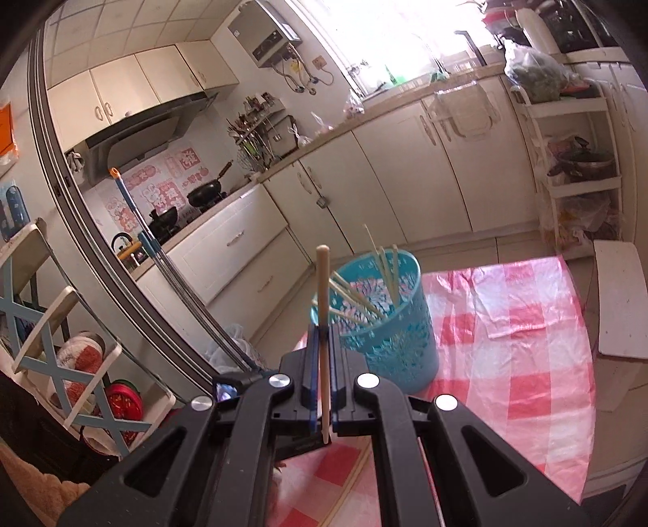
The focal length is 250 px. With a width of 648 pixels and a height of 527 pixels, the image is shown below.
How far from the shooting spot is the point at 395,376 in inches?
10.29

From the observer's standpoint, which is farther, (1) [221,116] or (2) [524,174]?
(1) [221,116]

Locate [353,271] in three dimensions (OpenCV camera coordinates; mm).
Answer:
(39, 1, 327)

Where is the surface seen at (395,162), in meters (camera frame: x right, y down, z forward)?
(0.330, -0.505, 1.051)

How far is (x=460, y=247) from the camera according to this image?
114.2 centimetres

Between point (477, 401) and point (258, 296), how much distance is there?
1.351m

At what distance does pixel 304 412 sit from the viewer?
0.069m

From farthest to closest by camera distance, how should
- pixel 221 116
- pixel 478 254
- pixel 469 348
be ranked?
pixel 221 116 > pixel 478 254 > pixel 469 348

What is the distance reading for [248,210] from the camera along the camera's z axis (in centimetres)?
141.8

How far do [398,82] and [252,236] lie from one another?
1357 millimetres

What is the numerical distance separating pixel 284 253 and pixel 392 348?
1.450 metres

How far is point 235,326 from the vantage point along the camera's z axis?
1169 millimetres

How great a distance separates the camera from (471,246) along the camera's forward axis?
1.104 meters

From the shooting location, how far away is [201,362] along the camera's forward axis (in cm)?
54.9

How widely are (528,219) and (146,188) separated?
234.6 centimetres

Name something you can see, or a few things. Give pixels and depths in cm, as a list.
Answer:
- teal basket (389, 337): 22.1 cm

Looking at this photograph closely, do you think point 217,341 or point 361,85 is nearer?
point 217,341

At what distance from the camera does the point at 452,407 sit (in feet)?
0.197
